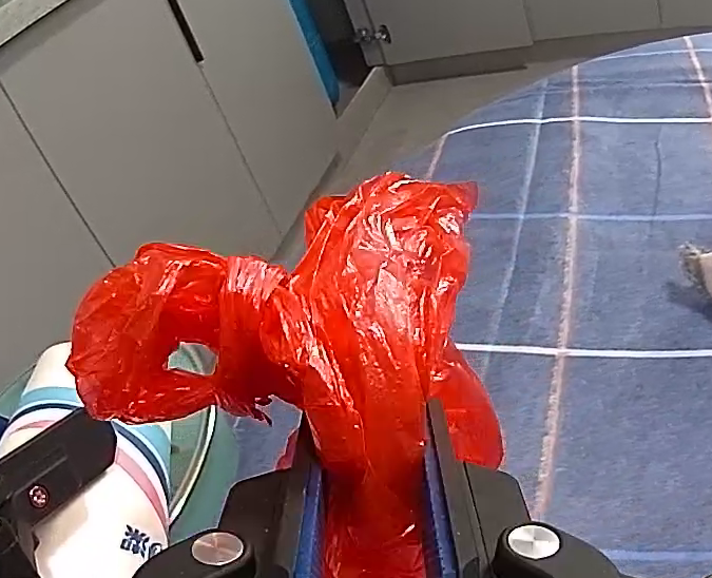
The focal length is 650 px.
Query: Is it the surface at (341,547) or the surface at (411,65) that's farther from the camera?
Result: The surface at (411,65).
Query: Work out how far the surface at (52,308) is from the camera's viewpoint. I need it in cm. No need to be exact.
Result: 84 centimetres.
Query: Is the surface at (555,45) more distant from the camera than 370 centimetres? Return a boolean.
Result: False
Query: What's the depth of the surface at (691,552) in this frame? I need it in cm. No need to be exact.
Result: 19 centimetres.
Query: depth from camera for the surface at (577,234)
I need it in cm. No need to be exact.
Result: 32 centimetres.
